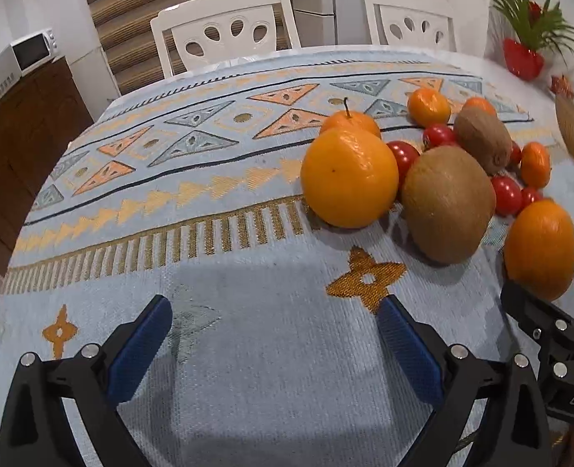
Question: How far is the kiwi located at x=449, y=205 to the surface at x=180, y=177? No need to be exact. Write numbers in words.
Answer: seven inches

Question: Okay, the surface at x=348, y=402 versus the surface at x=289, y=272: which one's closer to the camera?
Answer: the surface at x=348, y=402

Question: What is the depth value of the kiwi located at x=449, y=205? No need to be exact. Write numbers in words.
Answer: four inches

